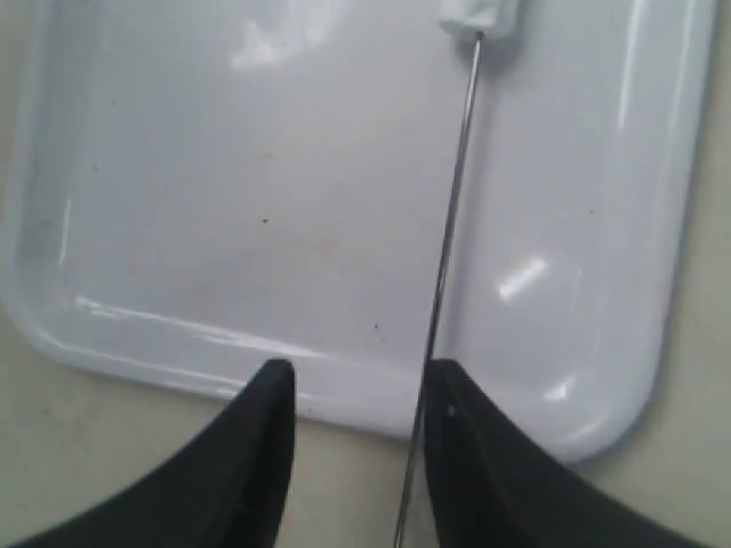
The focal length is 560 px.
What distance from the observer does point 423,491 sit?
16.8cm

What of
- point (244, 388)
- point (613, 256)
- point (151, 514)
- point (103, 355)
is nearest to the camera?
point (151, 514)

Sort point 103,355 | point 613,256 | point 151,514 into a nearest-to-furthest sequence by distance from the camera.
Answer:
1. point 151,514
2. point 613,256
3. point 103,355

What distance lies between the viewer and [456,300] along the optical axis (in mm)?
166

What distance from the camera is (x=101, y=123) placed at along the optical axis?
0.613ft

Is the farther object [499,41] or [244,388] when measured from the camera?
[499,41]

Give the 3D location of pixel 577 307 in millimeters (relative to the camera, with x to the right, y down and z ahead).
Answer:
(60, 16, 160)

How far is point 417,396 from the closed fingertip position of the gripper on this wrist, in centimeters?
5.1

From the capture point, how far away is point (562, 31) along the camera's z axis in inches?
6.41

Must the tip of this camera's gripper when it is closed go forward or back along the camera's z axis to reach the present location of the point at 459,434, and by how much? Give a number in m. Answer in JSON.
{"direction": "back", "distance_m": 0.031}

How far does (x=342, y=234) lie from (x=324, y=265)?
0.01m

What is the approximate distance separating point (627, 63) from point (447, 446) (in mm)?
122

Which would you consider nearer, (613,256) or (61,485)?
(613,256)

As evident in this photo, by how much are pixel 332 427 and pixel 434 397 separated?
0.07m

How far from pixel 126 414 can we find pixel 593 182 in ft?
0.53

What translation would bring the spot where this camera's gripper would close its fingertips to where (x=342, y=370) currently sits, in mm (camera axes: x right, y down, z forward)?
(-6, 4, 51)

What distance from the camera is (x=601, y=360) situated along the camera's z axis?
0.16 metres

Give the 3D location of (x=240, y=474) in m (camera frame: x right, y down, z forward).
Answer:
(-0.016, 0.029, 0.074)

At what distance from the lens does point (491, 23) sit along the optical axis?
15.9cm

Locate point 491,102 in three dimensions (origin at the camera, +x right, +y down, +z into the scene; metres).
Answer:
(0.037, -0.044, 0.166)

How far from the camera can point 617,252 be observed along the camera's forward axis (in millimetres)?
158

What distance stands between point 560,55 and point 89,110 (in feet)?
0.49

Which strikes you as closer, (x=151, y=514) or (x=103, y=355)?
(x=151, y=514)

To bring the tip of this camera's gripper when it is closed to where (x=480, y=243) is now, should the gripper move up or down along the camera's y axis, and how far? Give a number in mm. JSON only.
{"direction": "up", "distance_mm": 34}

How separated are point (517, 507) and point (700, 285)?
118 mm

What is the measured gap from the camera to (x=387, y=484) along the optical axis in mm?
169

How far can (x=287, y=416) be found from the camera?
0.344ft
